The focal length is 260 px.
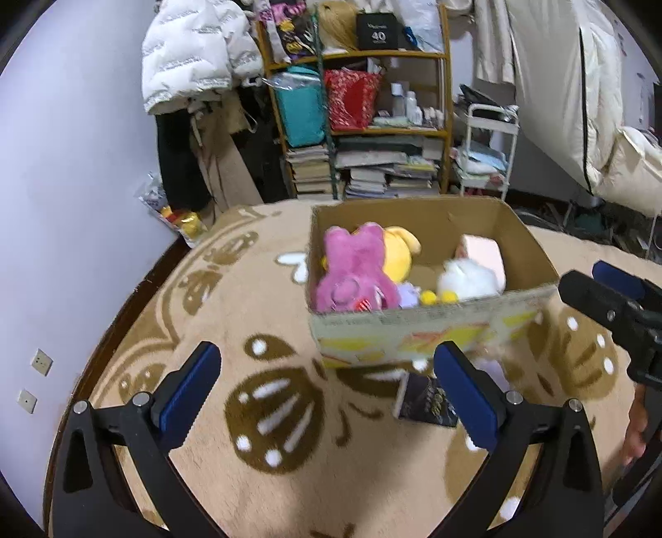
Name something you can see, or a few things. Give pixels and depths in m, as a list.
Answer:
- pale pink cushion block (482, 252): 0.272 m
- black packet (426, 401): 0.199 m
- open cardboard box (413, 331): 0.201 m
- yellow plush (399, 255): 0.276 m
- pink plush (352, 269): 0.221 m

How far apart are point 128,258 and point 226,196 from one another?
1.784ft

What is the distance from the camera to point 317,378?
255mm

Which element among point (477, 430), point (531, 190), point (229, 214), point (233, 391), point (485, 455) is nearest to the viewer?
point (477, 430)

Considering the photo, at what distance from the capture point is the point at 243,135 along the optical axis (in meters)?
0.963

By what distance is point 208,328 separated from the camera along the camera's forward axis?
0.306 metres

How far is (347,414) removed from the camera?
22.6cm

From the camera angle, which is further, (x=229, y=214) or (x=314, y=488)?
(x=229, y=214)

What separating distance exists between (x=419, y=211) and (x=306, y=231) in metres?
0.216

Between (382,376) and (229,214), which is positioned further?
(229,214)

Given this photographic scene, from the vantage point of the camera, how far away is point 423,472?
170mm

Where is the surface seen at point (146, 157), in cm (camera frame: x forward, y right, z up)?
(85.7, -82.0, 50.8)

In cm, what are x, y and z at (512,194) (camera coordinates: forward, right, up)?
(109.6, 102.8, 42.0)

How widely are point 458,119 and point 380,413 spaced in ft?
3.458

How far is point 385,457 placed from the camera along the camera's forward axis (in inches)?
7.44

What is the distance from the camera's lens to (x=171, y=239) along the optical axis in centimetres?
110.4

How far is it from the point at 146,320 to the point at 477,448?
1.651 ft

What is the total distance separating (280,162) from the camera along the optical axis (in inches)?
41.42
